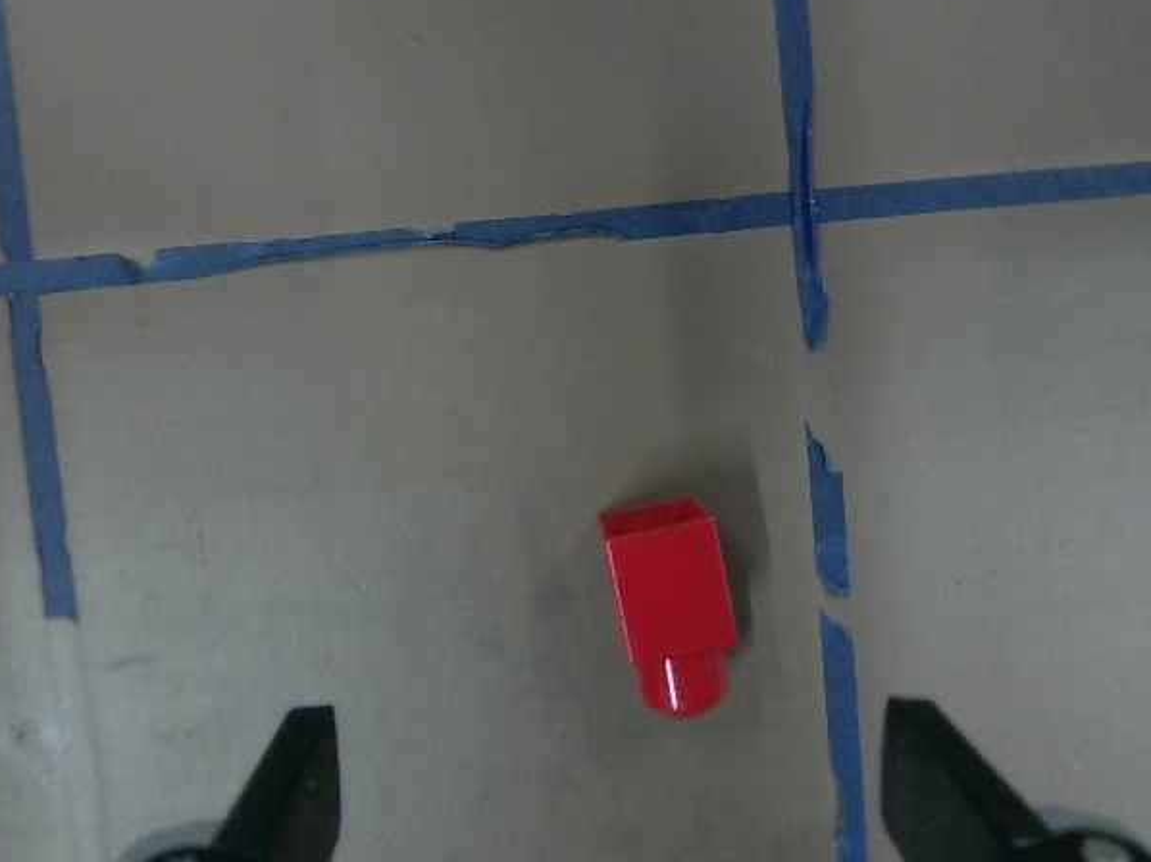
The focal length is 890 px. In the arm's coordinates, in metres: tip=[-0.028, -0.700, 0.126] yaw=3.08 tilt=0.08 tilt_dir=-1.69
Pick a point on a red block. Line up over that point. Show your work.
Red block: pixel (665, 558)
Where the gripper would land: (578, 584)
Error right in the picture ≈ 0.022 m
Error up in the picture ≈ 0.014 m
Picture right, in the arm's axes = (cos(yaw), sin(yaw)) = (cos(3.08), sin(3.08)) = (-0.998, 0.062)
Picture up, in the arm's axes = (-sin(yaw), cos(yaw)) = (-0.062, -0.998)
Move = error right × picture right + error up × picture up = 0.022 × (-0.998, 0.062) + 0.014 × (-0.062, -0.998) = (-0.023, -0.013) m
Target = tip + move = (-0.028, -0.700) + (-0.023, -0.013) = (-0.051, -0.713) m
Length of the move = √((-0.023)² + (-0.013)²) = 0.026 m
Lined up before moving (within 0.02 m)? 0.026 ≥ 0.02, so no
